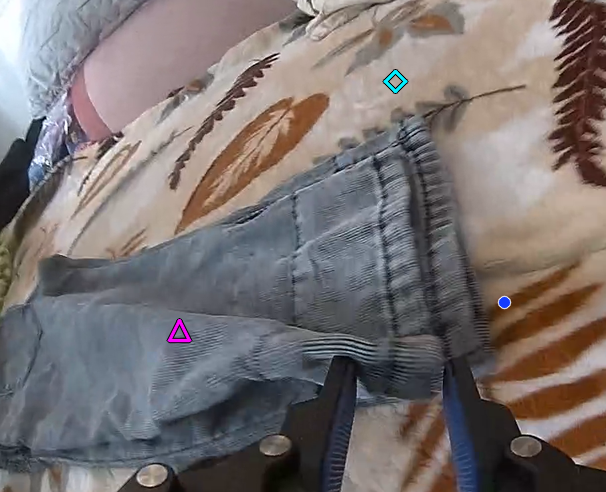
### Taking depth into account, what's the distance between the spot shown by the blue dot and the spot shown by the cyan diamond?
22.1cm

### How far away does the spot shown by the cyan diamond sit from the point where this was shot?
30.8cm

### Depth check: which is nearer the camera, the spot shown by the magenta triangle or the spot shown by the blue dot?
the spot shown by the blue dot

